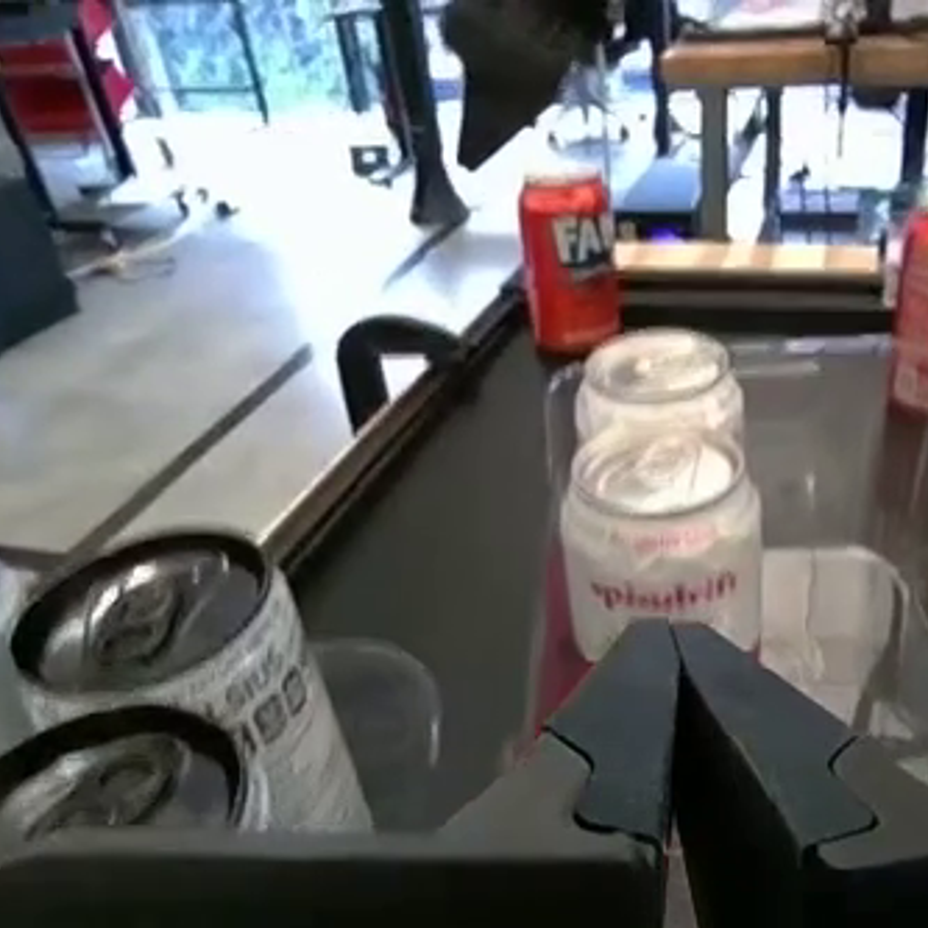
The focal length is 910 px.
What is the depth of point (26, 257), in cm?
313.6
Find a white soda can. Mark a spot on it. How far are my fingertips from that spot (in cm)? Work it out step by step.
Where the fingertips would meet: at (672, 668), depth ≈ 11.0 cm
White soda can: at (664, 500), depth ≈ 27.7 cm
Forward = object depth - fingertip depth = 27.7 - 11.0 = 16.7 cm
Right of the fingertips ≈ 1.3 cm
Down from the fingertips ≈ -2.2 cm
Total distance = √(forward² + right² + down²) = √(16.7² + 1.3² + (-2.2)²) = 16.9 cm
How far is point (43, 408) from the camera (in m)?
2.697
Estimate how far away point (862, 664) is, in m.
0.385
